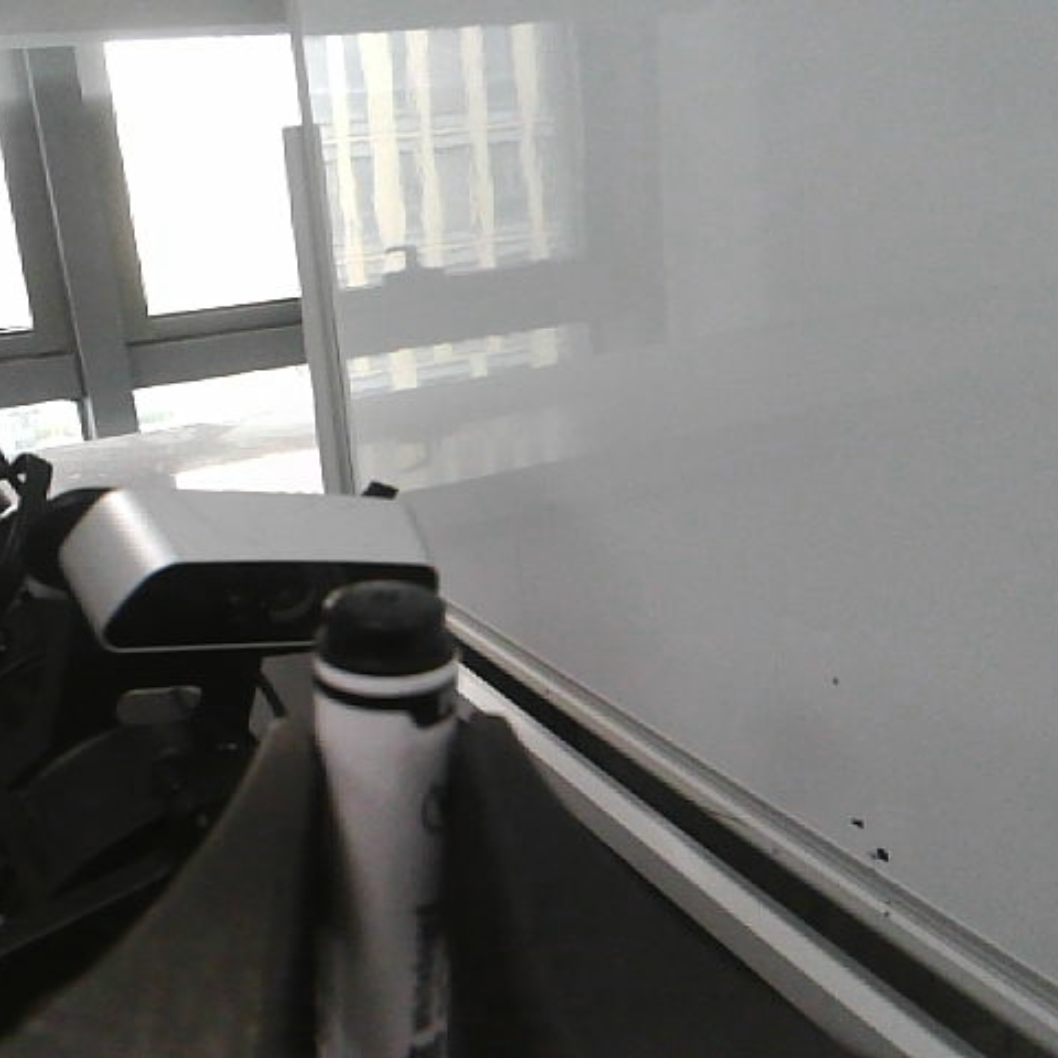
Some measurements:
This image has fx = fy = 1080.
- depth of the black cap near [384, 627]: 10.7 cm
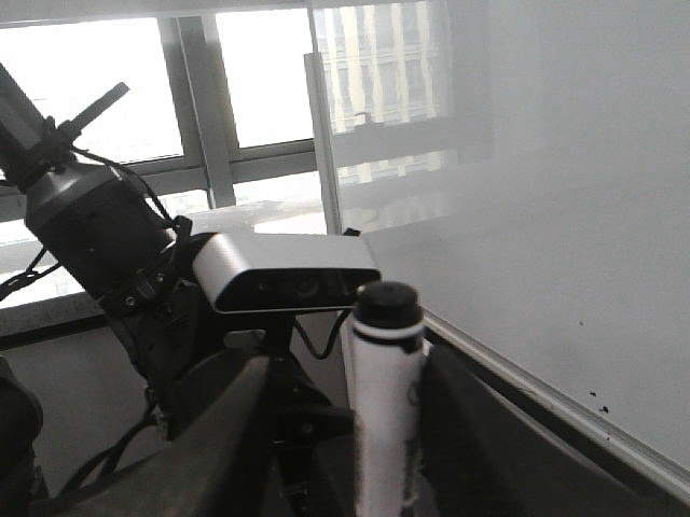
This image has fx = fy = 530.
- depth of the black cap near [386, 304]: 10.7 cm
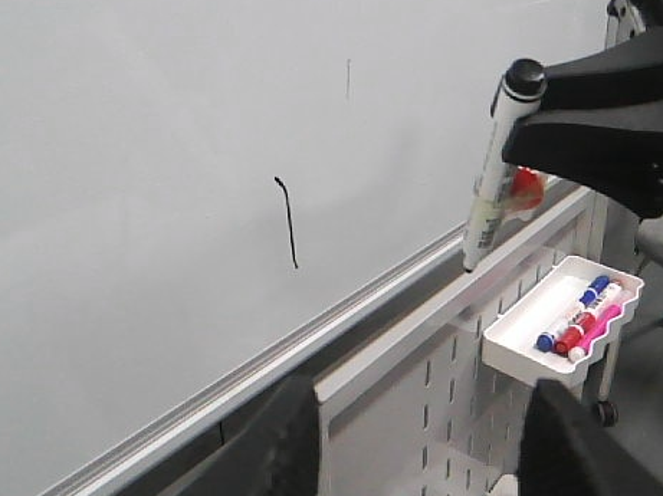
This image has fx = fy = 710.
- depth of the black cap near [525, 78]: 24.7 cm
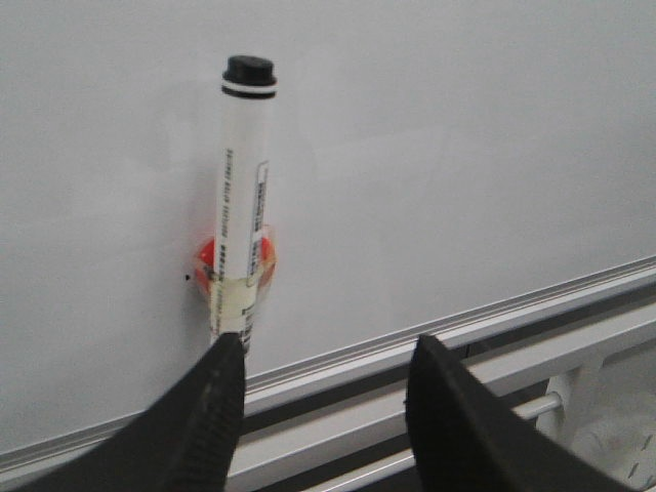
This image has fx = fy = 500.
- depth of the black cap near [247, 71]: 14.1 cm
